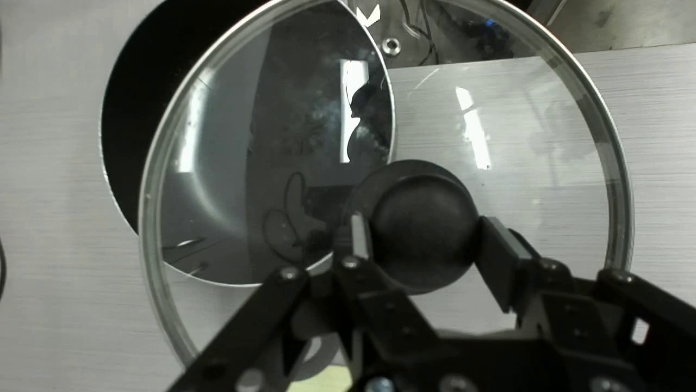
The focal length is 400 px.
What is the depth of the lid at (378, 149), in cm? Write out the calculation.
Real size: about 24.8 cm
Endpoints: (140, 201), (602, 102)
Size in the image = sqrt((602 - 140)^2 + (201 - 102)^2) = 472 px
Distance = focal length * real size / size in the image = 400 * 24.8 / 472 = 21.0 cm
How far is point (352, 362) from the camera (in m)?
0.113
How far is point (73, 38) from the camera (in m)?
0.465
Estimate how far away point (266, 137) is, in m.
0.210
